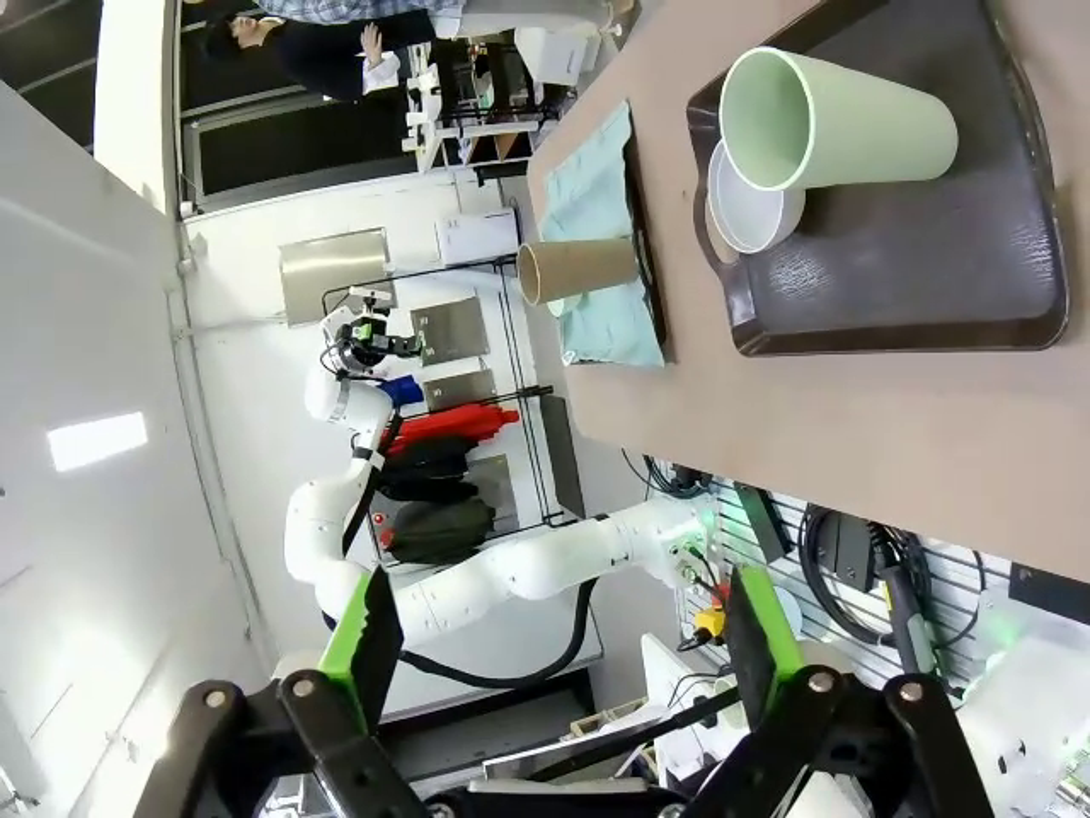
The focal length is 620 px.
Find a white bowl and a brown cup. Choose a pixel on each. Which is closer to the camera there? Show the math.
White bowl: at (755, 220), depth ~ 54.5 cm
Brown cup: at (554, 268), depth ~ 79.3 cm
Depths: 54.5 < 79.3
Closer to the camera: white bowl
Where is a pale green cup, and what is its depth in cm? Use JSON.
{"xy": [857, 128], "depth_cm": 28.9}
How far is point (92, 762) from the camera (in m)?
1.571
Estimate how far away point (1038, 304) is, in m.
0.311
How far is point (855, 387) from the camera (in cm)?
51.1
